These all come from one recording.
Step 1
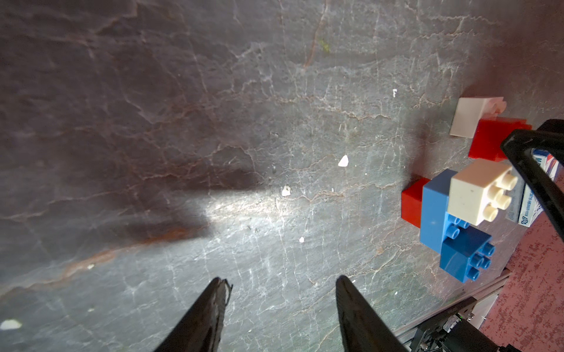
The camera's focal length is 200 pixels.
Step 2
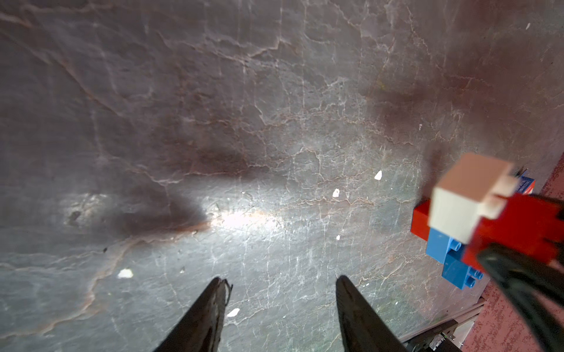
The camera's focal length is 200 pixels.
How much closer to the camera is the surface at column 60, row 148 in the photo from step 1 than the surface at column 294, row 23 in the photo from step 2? 2.8 centimeters
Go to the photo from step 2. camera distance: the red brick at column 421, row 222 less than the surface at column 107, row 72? No
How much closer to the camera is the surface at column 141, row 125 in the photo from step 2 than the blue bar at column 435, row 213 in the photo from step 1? 7.5 centimeters
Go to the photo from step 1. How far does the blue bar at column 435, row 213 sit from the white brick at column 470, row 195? About 3.4 centimeters
